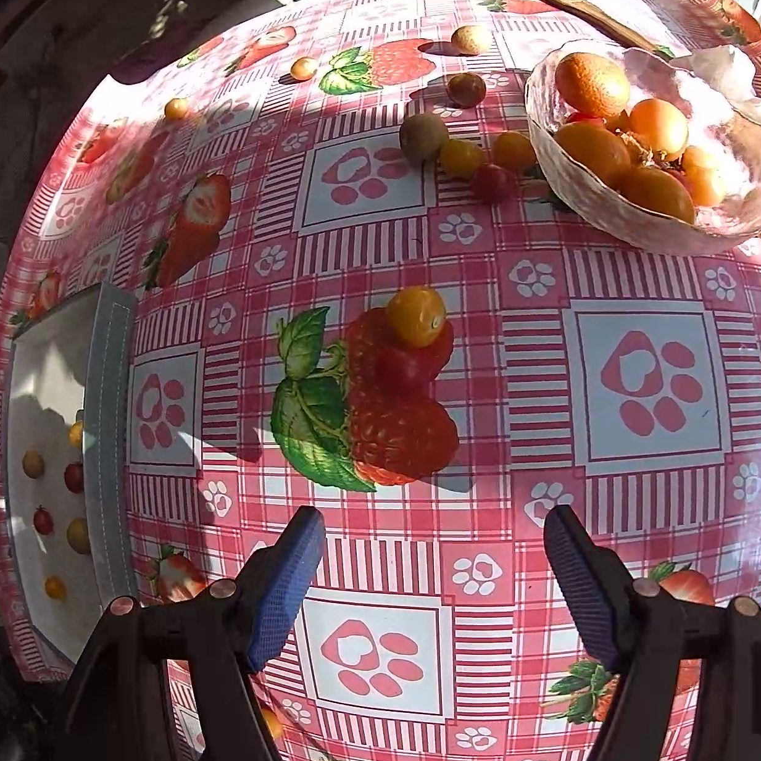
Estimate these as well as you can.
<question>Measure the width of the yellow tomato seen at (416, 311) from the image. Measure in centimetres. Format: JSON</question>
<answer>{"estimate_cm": 2.2}</answer>
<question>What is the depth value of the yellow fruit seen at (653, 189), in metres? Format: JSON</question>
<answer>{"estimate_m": 0.117}</answer>
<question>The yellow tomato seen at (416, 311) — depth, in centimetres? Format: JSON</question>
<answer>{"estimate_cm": 14.1}</answer>
